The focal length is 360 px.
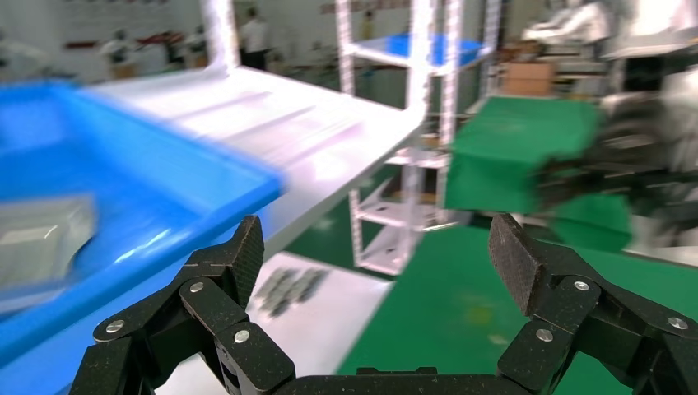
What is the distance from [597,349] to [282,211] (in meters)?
0.269

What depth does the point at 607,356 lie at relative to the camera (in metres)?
0.101

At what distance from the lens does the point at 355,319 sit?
2.389ft

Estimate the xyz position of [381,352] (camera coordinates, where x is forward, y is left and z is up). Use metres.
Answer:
(0.519, -0.046, -0.219)

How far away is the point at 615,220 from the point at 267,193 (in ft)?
4.293

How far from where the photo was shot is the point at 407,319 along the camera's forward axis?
57.8 cm

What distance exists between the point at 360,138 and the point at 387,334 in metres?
0.301

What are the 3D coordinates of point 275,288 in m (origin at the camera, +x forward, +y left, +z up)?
(0.797, 0.166, -0.192)

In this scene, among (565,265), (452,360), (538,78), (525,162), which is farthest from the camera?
(538,78)

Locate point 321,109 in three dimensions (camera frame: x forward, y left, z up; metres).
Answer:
(0.638, 0.051, 0.164)

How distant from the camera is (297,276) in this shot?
2.731ft

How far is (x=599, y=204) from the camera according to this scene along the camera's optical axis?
1198mm

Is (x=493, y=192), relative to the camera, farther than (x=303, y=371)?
Yes

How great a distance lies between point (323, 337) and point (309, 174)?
40.0 centimetres

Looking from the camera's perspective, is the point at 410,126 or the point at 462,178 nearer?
the point at 410,126

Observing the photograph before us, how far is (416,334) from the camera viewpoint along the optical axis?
550mm

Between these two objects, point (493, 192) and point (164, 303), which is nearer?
point (164, 303)

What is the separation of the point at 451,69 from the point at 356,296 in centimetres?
107.2

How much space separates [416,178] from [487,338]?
1.072 feet

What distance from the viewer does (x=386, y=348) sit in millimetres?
527

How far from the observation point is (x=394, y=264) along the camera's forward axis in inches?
76.65

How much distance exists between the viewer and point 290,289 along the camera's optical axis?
79.5 cm

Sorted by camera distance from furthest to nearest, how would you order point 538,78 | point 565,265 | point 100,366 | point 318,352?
1. point 538,78
2. point 318,352
3. point 565,265
4. point 100,366
